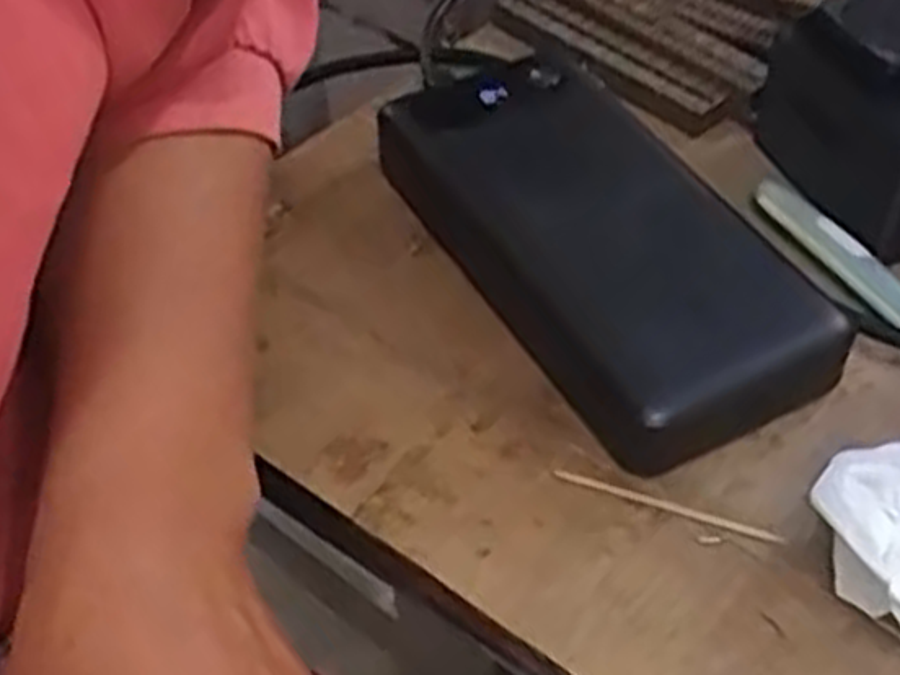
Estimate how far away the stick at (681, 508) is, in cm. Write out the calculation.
Endpoints: (552, 471), (785, 542)
Physical size ≈ 6.2 cm
Size in the image = √((785 - 552)² + (542 - 471)²) = 244 px
Focal length ≈ 1220 px
Depth = focal length × physical size / size in the image = 1220 × 6.2 / 244 = 31.0 cm
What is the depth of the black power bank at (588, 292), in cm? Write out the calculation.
Endpoints: (473, 74), (759, 426)
Physical size ≈ 13.4 cm
Size in the image = √((759 - 473)² + (426 - 74)²) = 454 px
Depth = focal length × physical size / size in the image = 1220 × 13.4 / 454 = 36.0 cm
